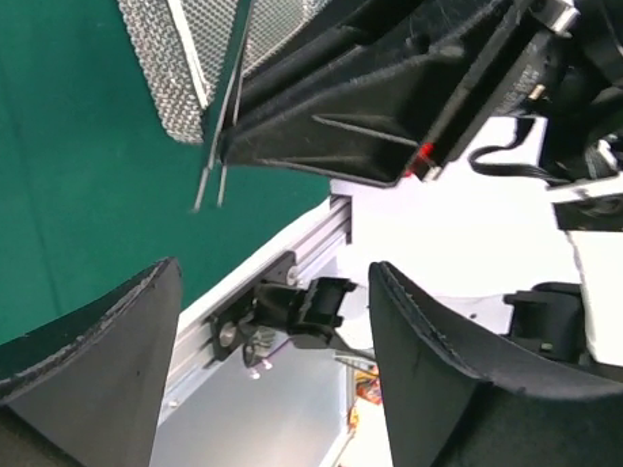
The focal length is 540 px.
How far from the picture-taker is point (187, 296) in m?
0.582

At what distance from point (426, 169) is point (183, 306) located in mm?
408

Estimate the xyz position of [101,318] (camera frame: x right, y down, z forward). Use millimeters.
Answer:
(-39, 16, 98)

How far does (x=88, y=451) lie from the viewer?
8.4cm

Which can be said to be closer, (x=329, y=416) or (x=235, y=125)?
(x=235, y=125)

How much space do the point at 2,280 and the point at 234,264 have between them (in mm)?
301

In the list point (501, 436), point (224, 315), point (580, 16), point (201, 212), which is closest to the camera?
point (501, 436)

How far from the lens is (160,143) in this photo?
50.5 centimetres

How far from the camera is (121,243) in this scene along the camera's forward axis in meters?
0.481

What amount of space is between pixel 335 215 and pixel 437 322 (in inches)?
32.33

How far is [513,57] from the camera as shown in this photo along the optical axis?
204 millimetres

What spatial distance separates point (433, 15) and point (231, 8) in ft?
1.418

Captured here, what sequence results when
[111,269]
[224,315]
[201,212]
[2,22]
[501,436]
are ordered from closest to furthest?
[501,436]
[2,22]
[111,269]
[201,212]
[224,315]

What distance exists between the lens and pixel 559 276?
84.4 centimetres

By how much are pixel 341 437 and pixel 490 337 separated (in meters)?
1.104

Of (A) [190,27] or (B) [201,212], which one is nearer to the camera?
(A) [190,27]

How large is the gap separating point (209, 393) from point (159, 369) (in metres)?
0.562

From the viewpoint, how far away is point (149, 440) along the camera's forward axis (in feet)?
0.394

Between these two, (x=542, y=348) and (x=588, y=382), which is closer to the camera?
(x=588, y=382)

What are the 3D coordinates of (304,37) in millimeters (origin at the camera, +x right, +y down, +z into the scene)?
(-3, -77, 206)

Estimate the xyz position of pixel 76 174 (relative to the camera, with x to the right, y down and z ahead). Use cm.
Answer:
(-19.0, -4.8, 42.3)

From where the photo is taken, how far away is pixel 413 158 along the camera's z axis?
22.6cm

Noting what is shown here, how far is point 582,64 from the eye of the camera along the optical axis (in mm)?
262
